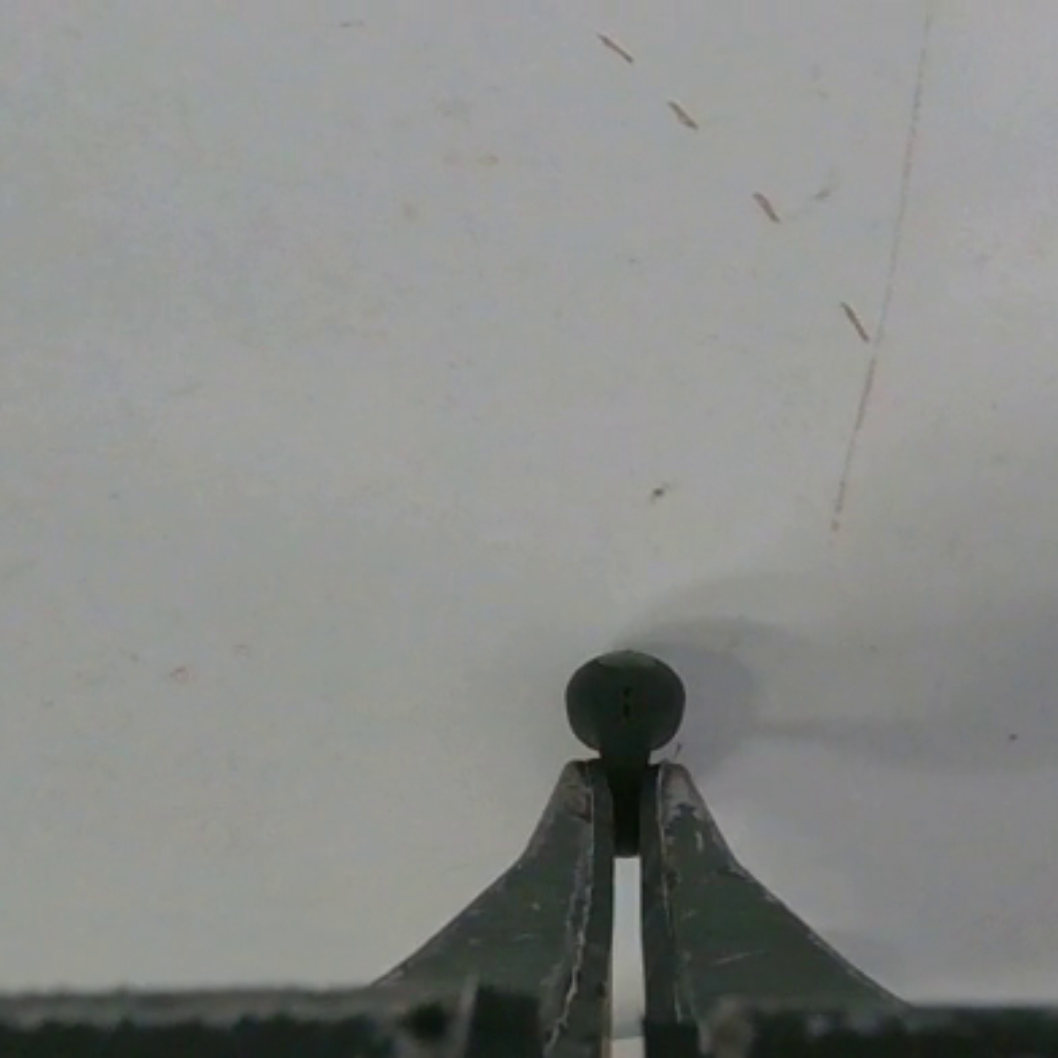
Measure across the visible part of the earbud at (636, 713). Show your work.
Actual span ≈ 1.6 cm
Edge pixels: (581, 664), (668, 742)
Span in the image = sqrt((668 - 581)^2 + (742 - 664)^2) = 117 px
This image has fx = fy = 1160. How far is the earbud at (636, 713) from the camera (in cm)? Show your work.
Distance = focal length * actual span / span in the image = 1160 * 1.6 / 117 = 15.9 cm
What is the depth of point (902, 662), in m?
0.173
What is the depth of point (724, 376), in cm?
15.5
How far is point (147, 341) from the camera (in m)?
0.137
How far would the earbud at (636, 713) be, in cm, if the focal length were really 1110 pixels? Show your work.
Distance = focal length * actual span / span in the image = 1110 * 1.6 / 117 = 15.2 cm
